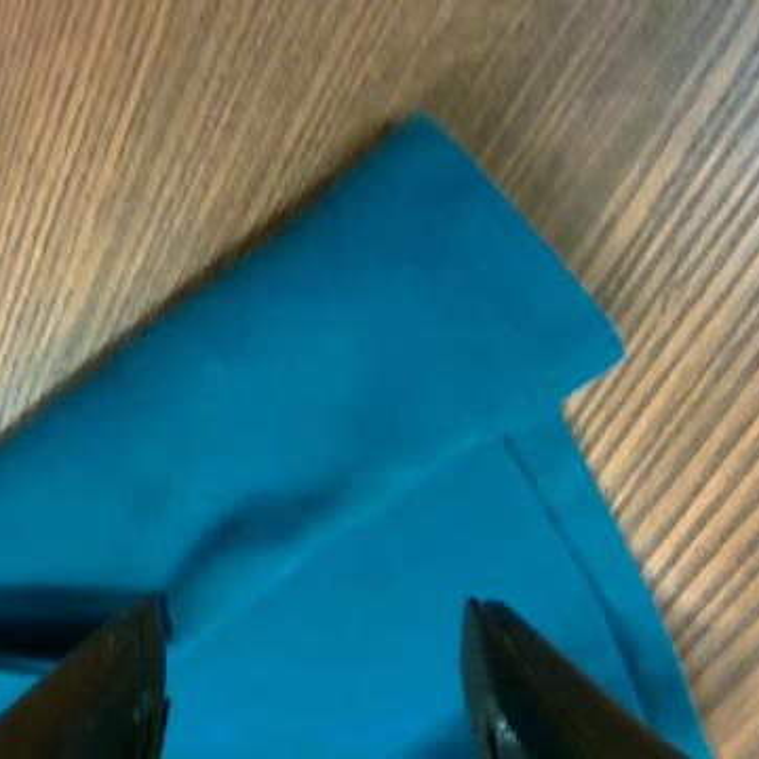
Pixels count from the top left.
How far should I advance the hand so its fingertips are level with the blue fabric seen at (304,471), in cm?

about 9.7 centimeters

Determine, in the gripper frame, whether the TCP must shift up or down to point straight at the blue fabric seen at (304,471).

down

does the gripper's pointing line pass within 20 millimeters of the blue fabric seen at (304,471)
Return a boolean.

false

